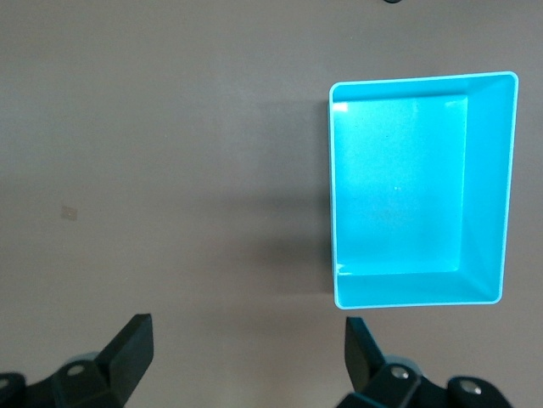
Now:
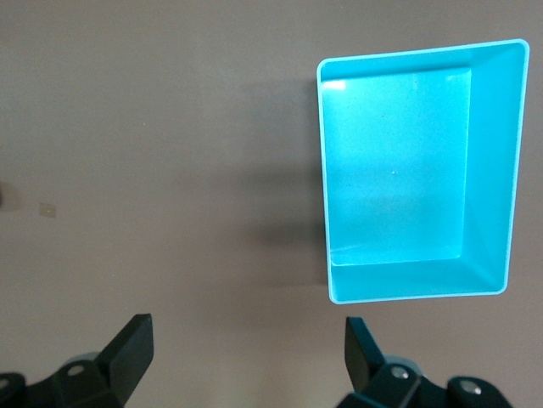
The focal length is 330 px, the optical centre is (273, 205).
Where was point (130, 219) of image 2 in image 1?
[146, 224]
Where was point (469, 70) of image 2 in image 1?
[466, 98]
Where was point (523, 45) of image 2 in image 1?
[513, 77]
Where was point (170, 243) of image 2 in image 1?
[184, 249]
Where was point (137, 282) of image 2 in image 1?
[149, 286]
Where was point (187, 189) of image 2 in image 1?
[203, 197]
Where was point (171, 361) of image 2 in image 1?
[177, 366]
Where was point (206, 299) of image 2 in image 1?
[215, 304]
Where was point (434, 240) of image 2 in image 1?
[434, 253]
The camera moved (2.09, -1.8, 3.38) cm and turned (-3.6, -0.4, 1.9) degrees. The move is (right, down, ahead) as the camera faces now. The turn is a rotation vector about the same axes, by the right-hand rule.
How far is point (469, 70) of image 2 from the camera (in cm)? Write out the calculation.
Same point in image 1: (466, 98)
Lens distortion: small
Without the rotation = (466, 98) rotated by (3.6, 0.4, -1.9) degrees = (470, 67)
Shift in y = 67 - 70 = -3 px, too small to triangulate
Estimated depth ≈ 46.9 cm
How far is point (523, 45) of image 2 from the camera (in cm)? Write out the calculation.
Same point in image 1: (513, 77)
Lens distortion: small
Without the rotation = (513, 77) rotated by (3.6, 0.4, -1.9) degrees = (518, 43)
Shift in x = 518 - 523 = -5 px, too small to triangulate
Estimated depth ≈ 37.1 cm
